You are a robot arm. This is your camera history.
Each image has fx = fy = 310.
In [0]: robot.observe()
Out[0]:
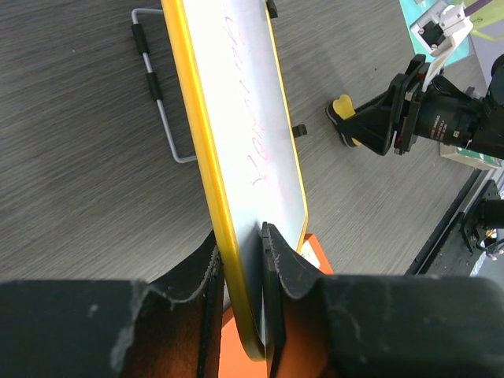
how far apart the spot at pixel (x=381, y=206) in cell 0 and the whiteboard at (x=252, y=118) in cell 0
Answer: 38.7cm
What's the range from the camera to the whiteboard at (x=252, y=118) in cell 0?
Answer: 17.0cm
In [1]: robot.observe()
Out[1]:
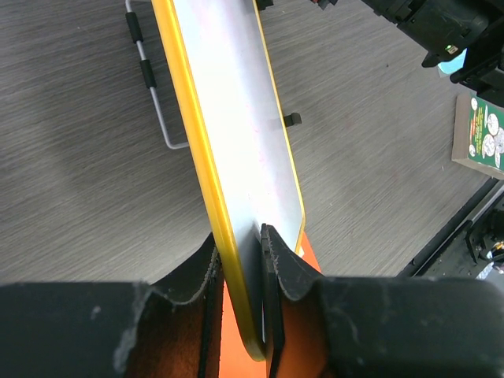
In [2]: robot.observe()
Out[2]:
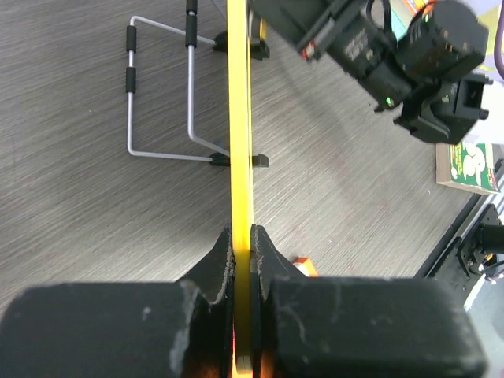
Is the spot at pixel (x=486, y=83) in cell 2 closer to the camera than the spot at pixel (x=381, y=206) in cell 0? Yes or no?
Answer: Yes
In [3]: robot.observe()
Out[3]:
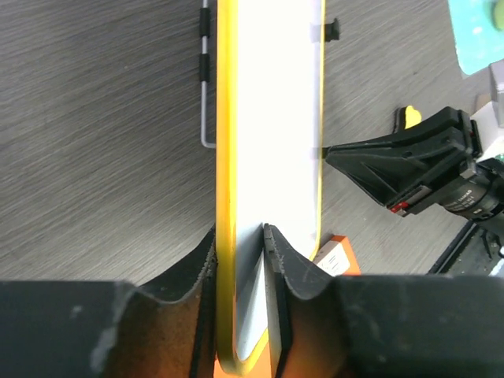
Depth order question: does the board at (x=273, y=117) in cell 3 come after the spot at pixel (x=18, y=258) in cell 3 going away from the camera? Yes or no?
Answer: No
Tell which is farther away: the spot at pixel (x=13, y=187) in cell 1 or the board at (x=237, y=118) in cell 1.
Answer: The spot at pixel (x=13, y=187) in cell 1
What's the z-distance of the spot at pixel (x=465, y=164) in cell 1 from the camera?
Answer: 59.2cm
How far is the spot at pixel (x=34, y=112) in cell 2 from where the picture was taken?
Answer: 29.3cm
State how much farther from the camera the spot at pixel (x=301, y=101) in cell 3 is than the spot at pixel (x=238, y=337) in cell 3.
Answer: 12.6cm
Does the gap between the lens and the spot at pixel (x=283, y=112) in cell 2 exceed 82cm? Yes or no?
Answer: No
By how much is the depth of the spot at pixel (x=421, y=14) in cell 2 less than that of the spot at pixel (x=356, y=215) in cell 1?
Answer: 16.9cm
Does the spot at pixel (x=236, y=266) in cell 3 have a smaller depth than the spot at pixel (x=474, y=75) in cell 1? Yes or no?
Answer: Yes
